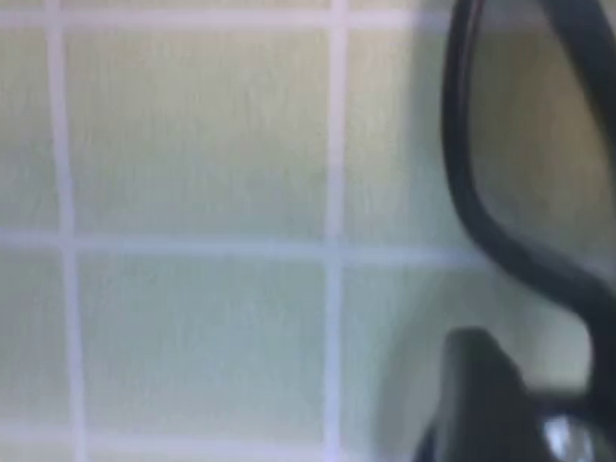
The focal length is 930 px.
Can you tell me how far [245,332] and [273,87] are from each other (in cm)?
4.6

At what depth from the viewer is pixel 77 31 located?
16.5cm

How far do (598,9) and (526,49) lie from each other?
0.040 ft

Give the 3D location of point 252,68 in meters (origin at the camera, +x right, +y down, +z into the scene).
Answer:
(-0.010, -0.028, 0.161)

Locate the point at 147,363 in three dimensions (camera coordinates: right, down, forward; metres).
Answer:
(-0.031, 0.026, 0.178)

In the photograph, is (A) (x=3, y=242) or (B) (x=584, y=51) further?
(A) (x=3, y=242)

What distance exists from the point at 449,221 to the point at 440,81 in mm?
24

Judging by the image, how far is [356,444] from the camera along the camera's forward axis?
0.174 meters

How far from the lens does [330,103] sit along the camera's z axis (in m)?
0.159

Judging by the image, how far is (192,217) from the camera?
16.9cm

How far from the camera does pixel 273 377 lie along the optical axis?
174mm

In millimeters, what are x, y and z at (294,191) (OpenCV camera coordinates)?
(-2, -7, 164)

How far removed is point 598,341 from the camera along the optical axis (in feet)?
0.501

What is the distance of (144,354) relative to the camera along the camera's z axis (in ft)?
0.584

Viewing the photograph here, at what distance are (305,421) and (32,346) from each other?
56 millimetres

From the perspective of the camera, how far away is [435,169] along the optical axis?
0.521 feet

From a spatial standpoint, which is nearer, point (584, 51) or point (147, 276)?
point (584, 51)

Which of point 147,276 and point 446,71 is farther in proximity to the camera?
point 147,276

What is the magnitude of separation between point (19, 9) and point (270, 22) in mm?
46

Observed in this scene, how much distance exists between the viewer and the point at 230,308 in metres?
0.172
